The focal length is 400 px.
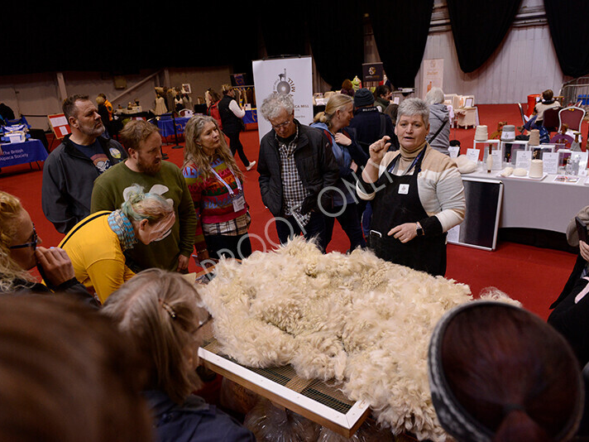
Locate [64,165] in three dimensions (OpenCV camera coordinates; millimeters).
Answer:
(-1520, -369, 2640)

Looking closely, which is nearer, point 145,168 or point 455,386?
point 455,386

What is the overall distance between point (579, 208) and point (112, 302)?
4.15m

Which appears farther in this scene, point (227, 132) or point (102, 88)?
point (102, 88)

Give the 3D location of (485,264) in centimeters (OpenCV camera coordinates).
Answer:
(191, 43, 392)

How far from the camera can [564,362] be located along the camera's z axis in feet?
1.69

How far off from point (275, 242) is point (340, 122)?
166cm

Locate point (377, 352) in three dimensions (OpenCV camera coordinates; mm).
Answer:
(263, 414, 1245)

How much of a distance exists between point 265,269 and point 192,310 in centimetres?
78

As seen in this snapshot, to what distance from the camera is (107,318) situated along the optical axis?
0.51 metres

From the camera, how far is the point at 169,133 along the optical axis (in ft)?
38.3

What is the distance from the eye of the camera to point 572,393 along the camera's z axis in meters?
0.51

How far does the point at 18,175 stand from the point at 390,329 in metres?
10.1

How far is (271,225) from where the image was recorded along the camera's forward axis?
5.29 m

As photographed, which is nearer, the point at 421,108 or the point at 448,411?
the point at 448,411

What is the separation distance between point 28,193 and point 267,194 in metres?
6.34

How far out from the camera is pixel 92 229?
1795 millimetres

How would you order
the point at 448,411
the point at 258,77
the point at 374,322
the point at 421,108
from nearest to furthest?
1. the point at 448,411
2. the point at 374,322
3. the point at 421,108
4. the point at 258,77

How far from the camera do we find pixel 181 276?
42.9 inches

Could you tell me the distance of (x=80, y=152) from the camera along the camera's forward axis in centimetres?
268

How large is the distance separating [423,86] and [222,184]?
15213mm

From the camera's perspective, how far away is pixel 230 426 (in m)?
0.96

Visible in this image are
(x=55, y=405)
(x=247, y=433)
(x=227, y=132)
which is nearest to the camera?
(x=55, y=405)
